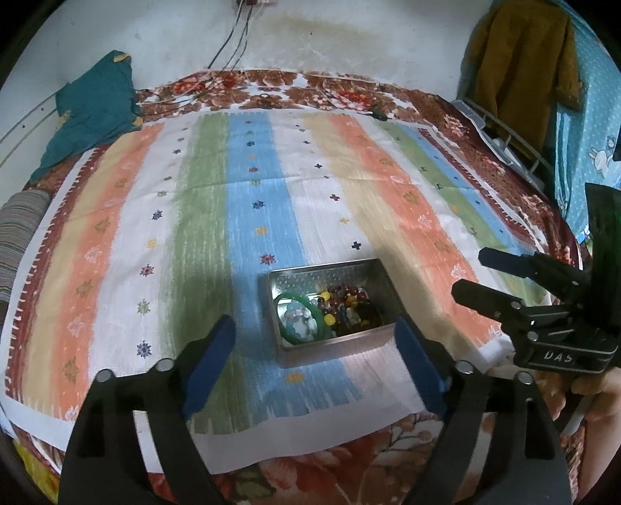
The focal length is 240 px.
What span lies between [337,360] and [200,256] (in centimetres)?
23.5

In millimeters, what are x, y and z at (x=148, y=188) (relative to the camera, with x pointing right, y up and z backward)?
(-335, 136, -382)

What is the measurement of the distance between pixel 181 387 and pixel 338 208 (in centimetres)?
39.6

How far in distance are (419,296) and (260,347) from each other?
0.243 meters

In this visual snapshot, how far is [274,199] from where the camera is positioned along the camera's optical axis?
41.6 cm

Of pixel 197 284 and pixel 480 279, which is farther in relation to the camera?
pixel 480 279

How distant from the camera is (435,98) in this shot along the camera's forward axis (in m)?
0.936

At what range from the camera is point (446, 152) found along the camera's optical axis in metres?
0.755

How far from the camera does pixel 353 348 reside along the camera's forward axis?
0.817ft

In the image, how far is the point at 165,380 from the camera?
0.061 m

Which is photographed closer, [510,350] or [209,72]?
[510,350]

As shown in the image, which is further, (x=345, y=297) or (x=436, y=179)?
(x=436, y=179)

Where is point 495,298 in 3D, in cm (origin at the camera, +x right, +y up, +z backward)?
(11.3, -2.6, -11.6)

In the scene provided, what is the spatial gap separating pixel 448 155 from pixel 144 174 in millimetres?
958

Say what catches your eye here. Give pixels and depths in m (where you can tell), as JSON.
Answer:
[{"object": "striped cloth", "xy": [248, 218], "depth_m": 0.384}, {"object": "teal garment", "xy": [92, 105]}, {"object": "bed", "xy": [446, 113], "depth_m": 0.914}, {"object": "metal tin", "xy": [372, 272], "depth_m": 0.301}, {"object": "green bangle", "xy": [296, 323]}]

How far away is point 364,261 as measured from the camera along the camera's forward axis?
28.5 cm

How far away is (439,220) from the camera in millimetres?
470

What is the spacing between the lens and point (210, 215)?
0.371m
